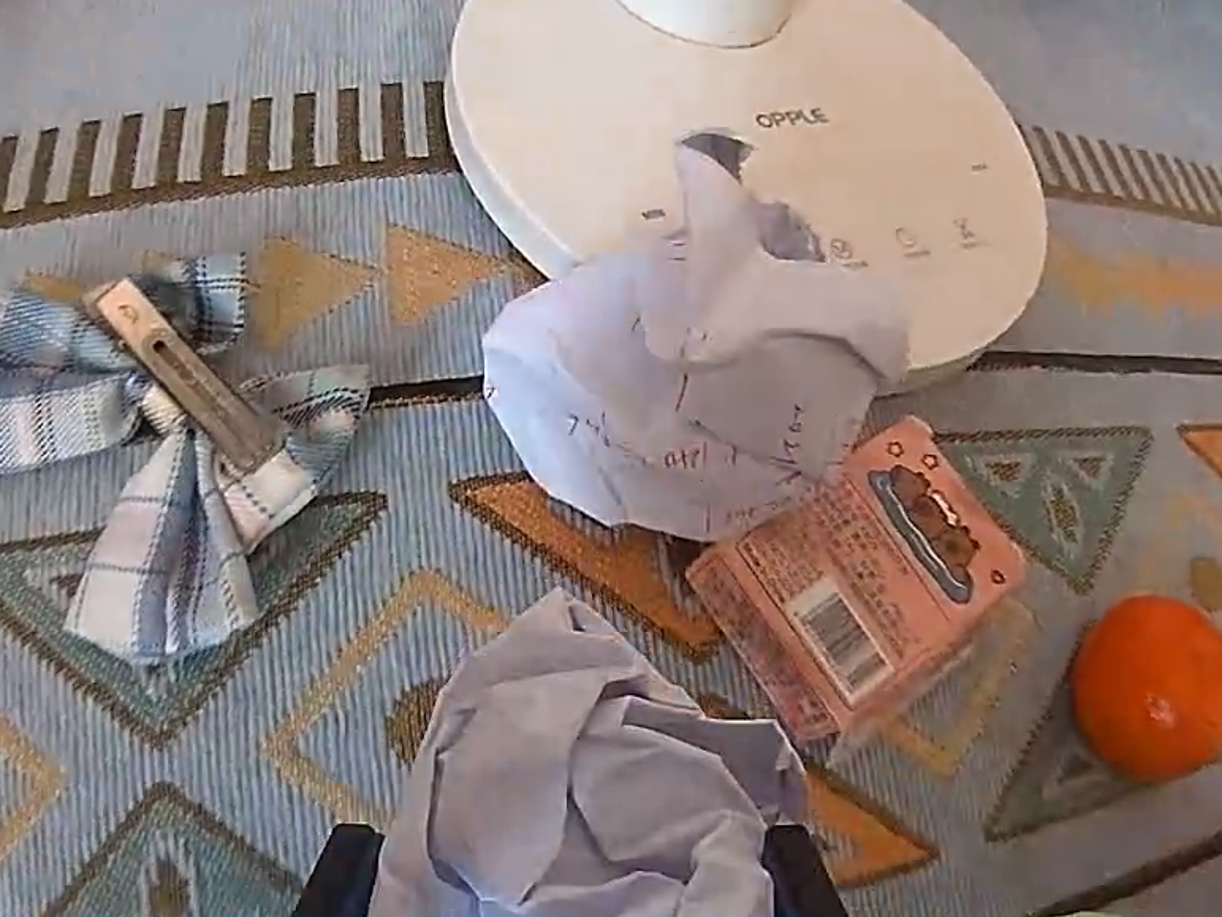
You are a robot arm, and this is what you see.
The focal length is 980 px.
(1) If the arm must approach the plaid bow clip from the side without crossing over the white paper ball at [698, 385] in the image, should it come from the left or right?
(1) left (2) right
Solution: 1
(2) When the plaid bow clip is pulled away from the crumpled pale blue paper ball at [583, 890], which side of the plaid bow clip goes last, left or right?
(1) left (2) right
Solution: 2
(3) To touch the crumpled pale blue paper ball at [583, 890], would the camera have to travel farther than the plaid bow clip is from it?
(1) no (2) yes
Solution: 1
